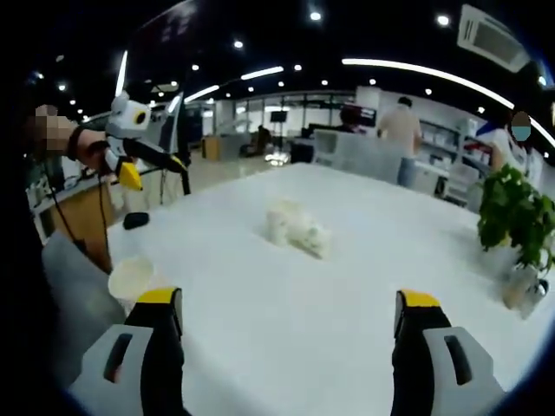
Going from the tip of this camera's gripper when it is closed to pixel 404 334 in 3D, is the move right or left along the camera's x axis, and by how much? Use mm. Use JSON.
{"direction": "right", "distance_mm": 43}

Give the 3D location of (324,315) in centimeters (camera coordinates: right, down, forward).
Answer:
(5.9, 16.0, 24.4)

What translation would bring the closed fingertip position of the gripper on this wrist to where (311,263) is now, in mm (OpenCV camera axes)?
(40, 49, 230)

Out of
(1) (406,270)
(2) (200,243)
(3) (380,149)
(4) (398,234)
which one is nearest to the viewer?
(1) (406,270)

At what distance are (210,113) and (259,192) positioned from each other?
599.9 cm

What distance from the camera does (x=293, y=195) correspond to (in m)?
0.692

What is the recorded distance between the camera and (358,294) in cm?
28.1

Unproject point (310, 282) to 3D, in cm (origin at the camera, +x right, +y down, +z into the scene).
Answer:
(4.2, 12.8, 30.8)

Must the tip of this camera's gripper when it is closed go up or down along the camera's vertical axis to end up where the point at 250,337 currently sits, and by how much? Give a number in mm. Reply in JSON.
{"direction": "down", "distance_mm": 117}

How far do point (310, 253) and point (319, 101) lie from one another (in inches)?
226.06

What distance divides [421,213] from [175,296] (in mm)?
809

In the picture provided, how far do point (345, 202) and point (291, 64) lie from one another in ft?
15.027

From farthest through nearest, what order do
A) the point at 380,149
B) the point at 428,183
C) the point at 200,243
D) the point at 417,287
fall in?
the point at 428,183 → the point at 380,149 → the point at 200,243 → the point at 417,287

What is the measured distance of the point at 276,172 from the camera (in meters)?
1.003

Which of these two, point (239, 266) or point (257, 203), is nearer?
point (239, 266)

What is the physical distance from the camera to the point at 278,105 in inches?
210.24

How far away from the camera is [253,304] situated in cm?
25.9

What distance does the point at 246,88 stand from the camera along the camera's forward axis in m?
5.168

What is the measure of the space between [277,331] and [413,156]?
8.189ft

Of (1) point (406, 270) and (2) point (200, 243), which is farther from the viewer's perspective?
(2) point (200, 243)

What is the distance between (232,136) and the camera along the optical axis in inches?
194.60

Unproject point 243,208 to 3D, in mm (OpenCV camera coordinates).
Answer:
(-136, -8, 573)

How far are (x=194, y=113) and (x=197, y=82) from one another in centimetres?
110.4

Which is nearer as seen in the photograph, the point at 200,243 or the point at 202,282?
the point at 202,282

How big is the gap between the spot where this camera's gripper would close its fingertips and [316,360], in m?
0.146

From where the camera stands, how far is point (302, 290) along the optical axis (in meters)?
0.292

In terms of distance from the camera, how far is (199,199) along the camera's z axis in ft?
2.037
